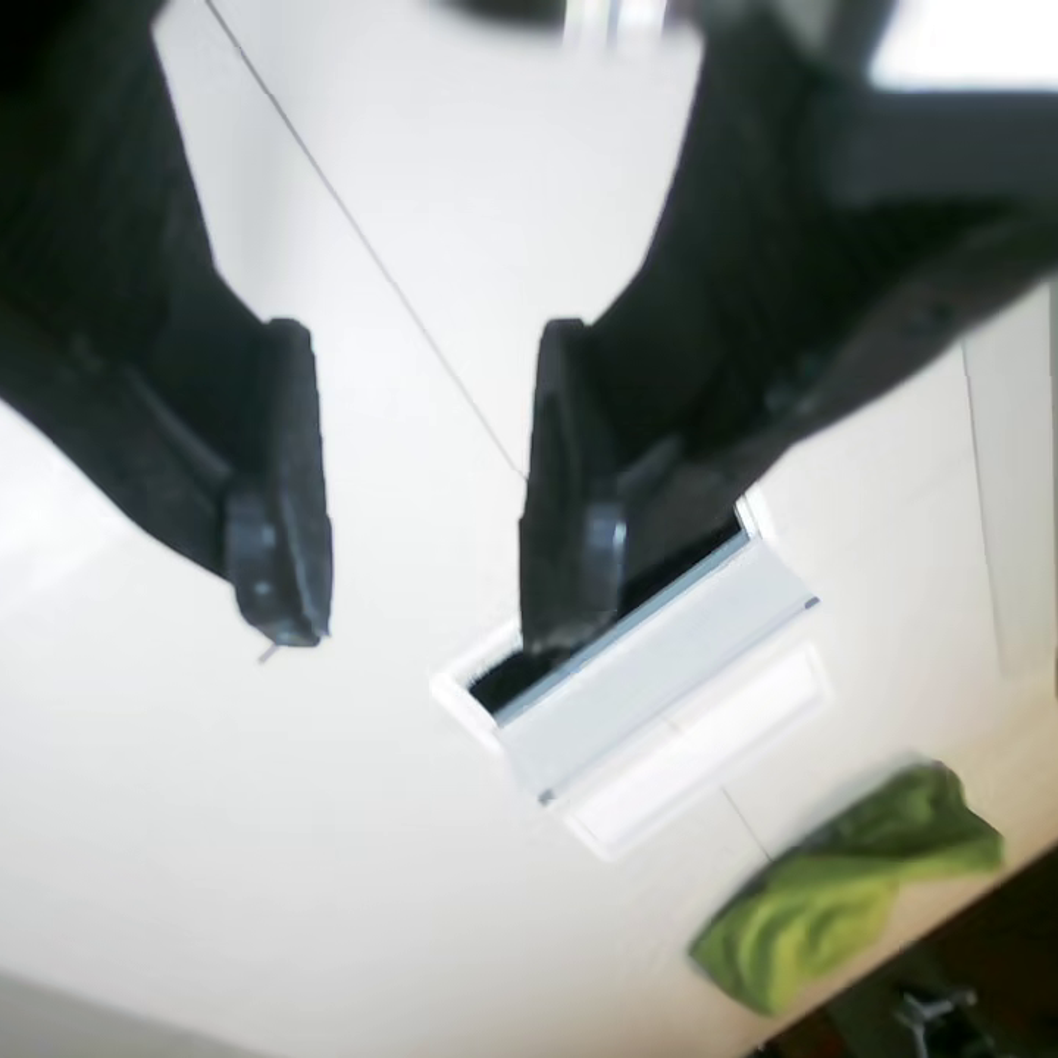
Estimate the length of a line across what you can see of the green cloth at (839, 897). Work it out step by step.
Actual size ≈ 28.2 cm
Edges: (719, 986), (968, 804)
Size in pixels = √((968 - 719)² + (986 - 804)²) = 308 px
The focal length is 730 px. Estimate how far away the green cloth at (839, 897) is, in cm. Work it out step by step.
Depth = focal length · actual size / size in pixels = 730 · 28.2 / 308 = 66.8 cm
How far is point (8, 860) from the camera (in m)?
0.401
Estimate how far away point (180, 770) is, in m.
0.416
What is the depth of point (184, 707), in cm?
39.5
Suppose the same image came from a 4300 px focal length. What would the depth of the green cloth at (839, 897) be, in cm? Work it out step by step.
Depth = focal length · actual size / size in pixels = 4300 · 28.2 / 308 = 393.7 cm
